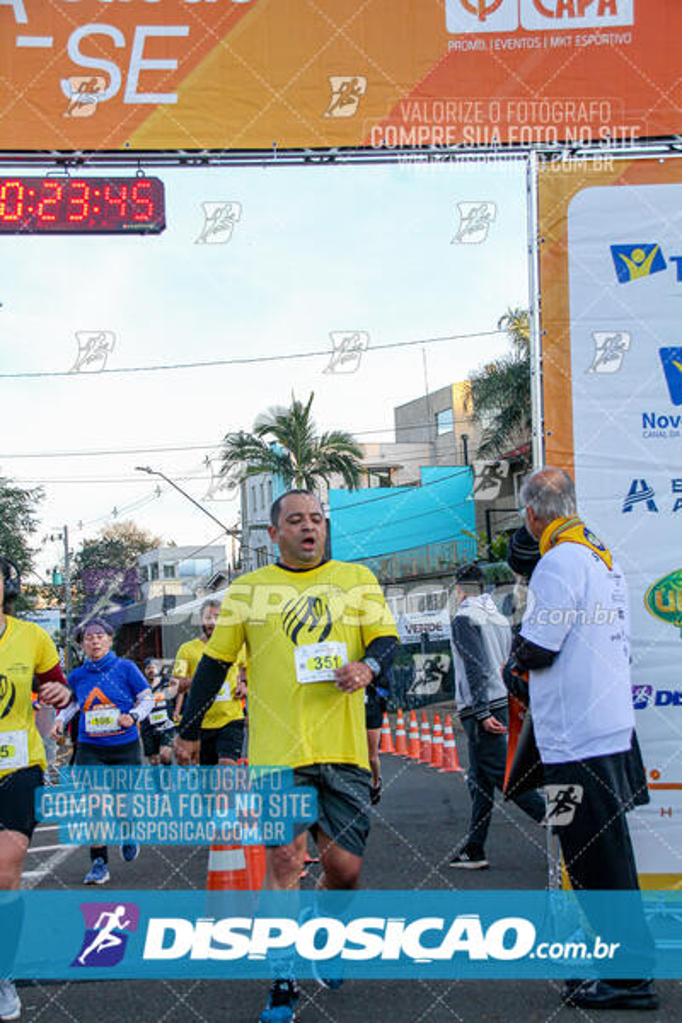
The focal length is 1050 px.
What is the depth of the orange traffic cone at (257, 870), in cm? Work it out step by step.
Opposite edges: (255, 845), (257, 890)
Real size ≈ 27.1 cm
Apparent size = sqrt((257 - 255)^2 + (890 - 845)^2) = 45 px
Depth = focal length * real size / apparent size = 1050 * 27.1 / 45 = 632.3 cm
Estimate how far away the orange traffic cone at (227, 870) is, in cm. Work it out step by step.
Opposite edges: (227, 845), (227, 891)
Real size ≈ 25.6 cm
Apparent size = 891 - 845 = 46 px
Depth = focal length * real size / apparent size = 1050 * 25.6 / 46 = 584.3 cm
